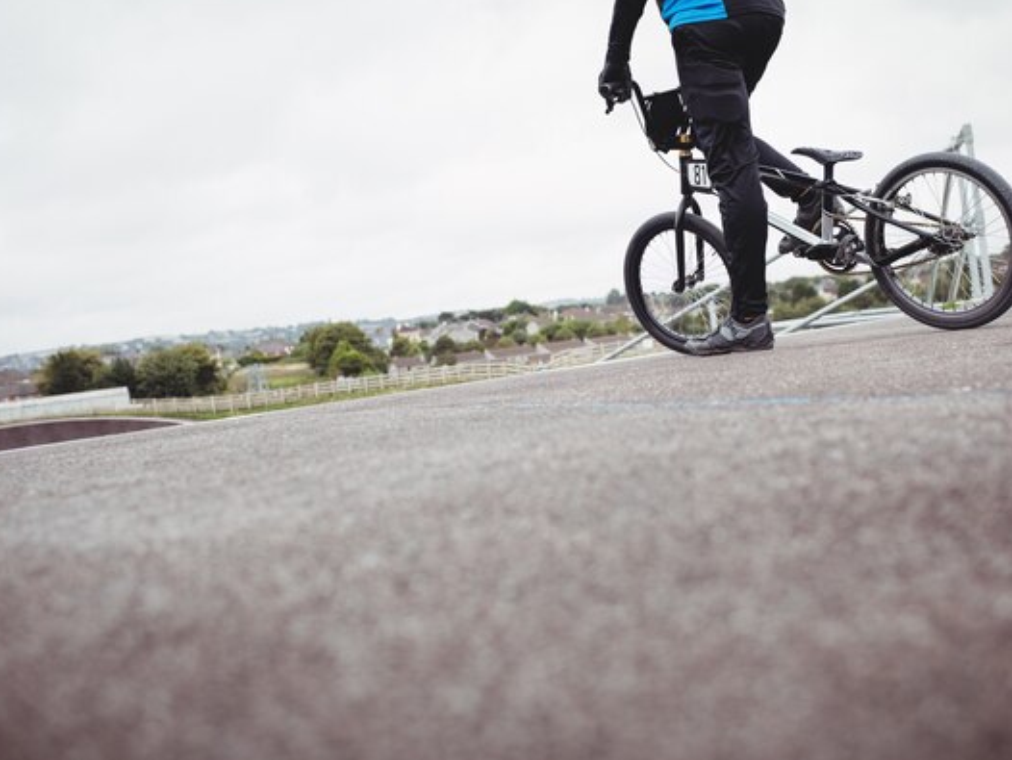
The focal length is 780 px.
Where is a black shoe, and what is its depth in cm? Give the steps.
Location: (735, 337)
Edge pixels: (685, 349), (772, 329)
Size in the image = sqrt((772 - 685)^2 + (349 - 329)^2) = 89 px
Real size ≈ 26.7 cm
Distance from the camera = focal length * real size / size in the image = 780 * 26.7 / 89 = 234.0 cm
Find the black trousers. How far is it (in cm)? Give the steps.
Location: (730, 137)
Edge pixels: (722, 22), (753, 314)
Size in the image = sqrt((753 - 722)^2 + (314 - 22)^2) = 294 px
Real size ≈ 81.3 cm
Distance from the camera = focal length * real size / size in the image = 780 * 81.3 / 294 = 215.7 cm
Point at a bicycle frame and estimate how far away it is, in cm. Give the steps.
Location: (805, 183)
Edge pixels: (643, 129), (959, 237)
Size in the image = sqrt((959 - 643)^2 + (237 - 129)^2) = 334 px
Real size ≈ 101.5 cm
Distance from the camera = focal length * real size / size in the image = 780 * 101.5 / 334 = 237.0 cm
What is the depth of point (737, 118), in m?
2.134
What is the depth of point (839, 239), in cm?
236.3
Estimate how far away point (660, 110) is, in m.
2.505
